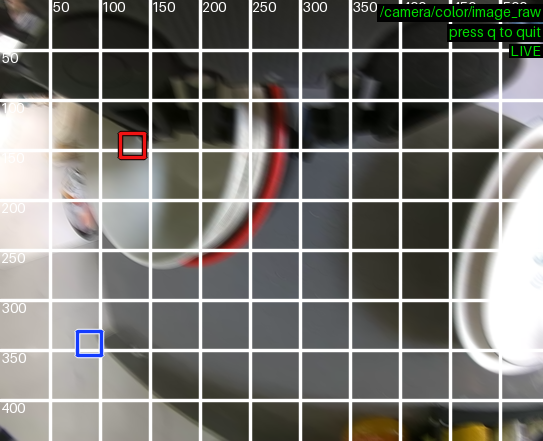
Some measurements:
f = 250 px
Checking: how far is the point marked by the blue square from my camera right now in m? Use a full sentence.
The distance between the lens and the point marked by the blue square is 0.40 meters.
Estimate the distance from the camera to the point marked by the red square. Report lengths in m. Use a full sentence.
The point marked by the red square appears at a camera distance of 0.19 meters.
